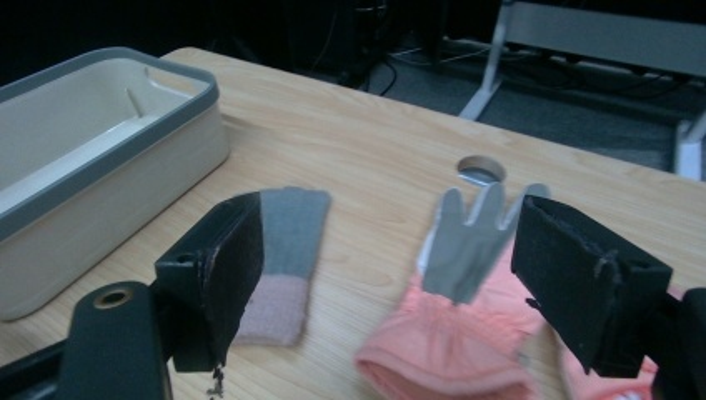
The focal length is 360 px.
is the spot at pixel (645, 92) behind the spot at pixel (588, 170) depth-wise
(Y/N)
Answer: Y
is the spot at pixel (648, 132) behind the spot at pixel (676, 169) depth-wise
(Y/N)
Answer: Y
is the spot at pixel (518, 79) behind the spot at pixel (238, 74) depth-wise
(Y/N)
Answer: Y
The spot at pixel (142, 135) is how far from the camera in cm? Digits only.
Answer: 29.5
